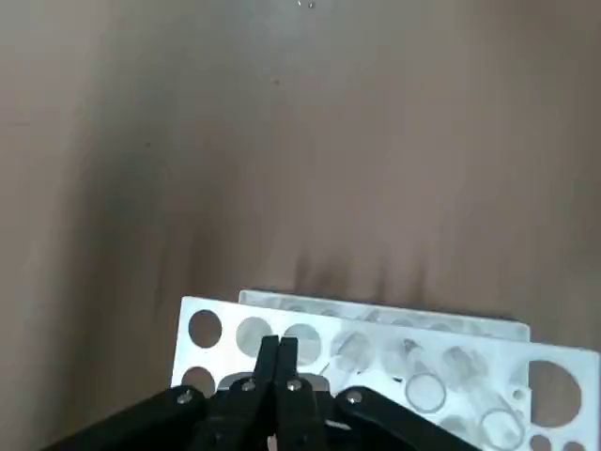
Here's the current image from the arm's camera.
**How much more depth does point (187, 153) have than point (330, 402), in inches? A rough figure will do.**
9 inches

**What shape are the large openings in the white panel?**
The large openings are round.

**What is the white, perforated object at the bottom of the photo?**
It is a rack for holding tubes.

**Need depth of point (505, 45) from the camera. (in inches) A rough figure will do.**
11 inches

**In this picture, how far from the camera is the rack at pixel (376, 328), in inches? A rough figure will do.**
8 inches

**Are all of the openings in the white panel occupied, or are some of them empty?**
Some of the openings are empty.

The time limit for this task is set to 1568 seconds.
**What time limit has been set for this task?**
1568 seconds

